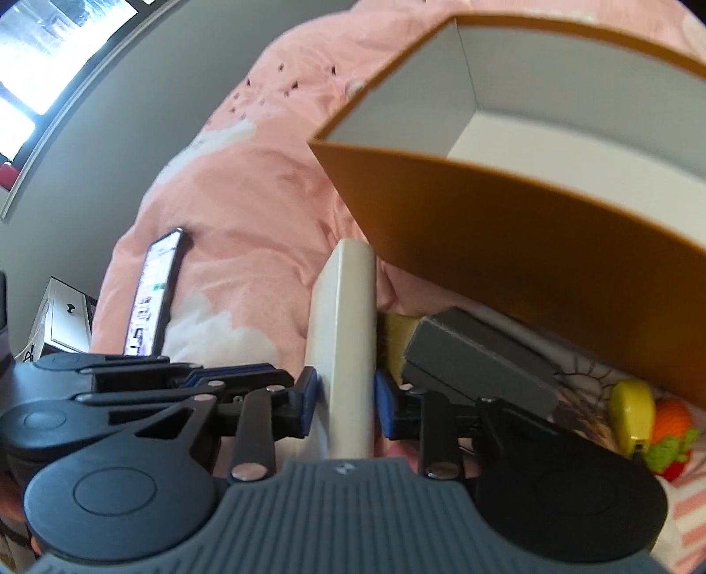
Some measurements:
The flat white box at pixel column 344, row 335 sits 13.2 centimetres from the camera.
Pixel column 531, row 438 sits 6.7 centimetres from the camera.
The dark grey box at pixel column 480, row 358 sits 13.0 centimetres from the camera.
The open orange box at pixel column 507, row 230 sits 12.5 centimetres from the camera.
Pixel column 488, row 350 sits 13.0 centimetres from the camera.
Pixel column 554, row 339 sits 17.6 centimetres from the camera.
